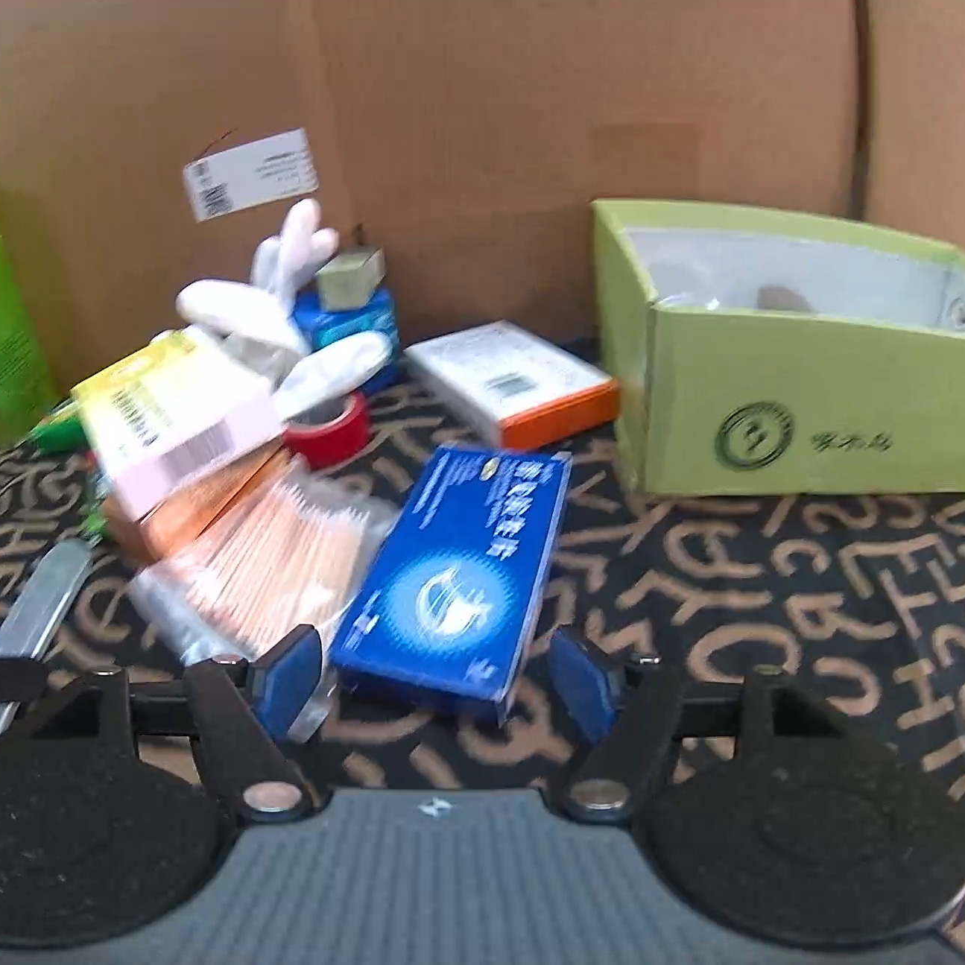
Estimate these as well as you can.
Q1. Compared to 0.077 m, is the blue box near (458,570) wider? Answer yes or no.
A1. no

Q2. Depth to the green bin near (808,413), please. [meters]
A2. 0.180 m

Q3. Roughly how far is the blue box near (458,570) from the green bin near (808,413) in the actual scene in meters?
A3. 0.151 m

